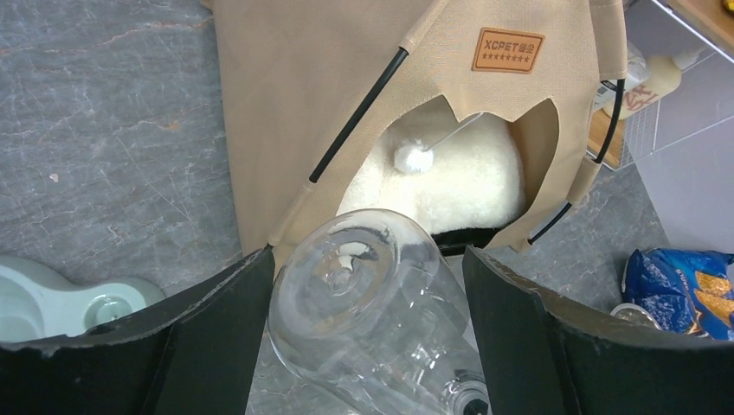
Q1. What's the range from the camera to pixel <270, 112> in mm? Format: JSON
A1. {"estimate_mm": 356}

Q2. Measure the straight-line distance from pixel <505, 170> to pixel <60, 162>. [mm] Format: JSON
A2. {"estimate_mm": 490}

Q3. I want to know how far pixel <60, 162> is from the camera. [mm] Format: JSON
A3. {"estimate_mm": 387}

